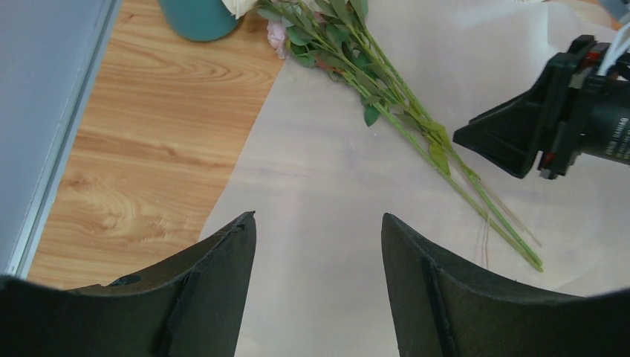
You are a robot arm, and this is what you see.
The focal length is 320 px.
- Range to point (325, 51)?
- About 36.9 centimeters
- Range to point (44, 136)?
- About 39.2 centimeters
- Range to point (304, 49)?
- About 38.3 centimeters
